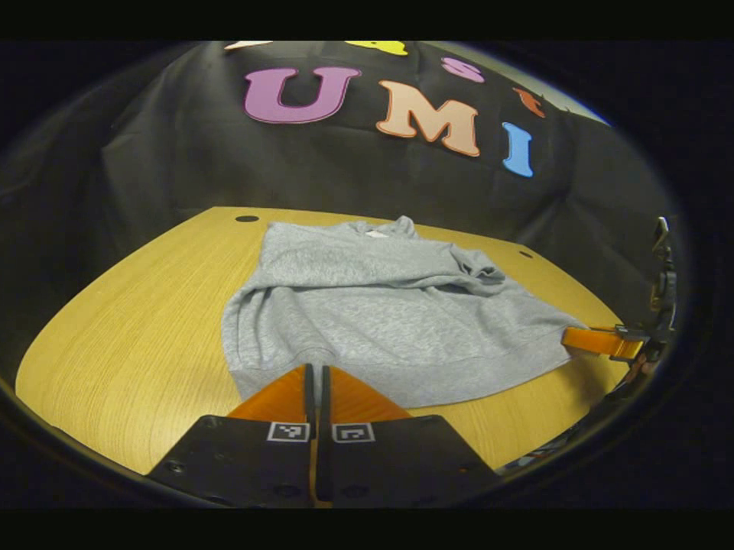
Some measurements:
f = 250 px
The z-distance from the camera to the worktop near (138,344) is 0.137m.
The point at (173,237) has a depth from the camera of 0.348m.
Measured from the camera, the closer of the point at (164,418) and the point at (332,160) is the point at (164,418).
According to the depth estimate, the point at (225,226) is 0.440m from the camera.
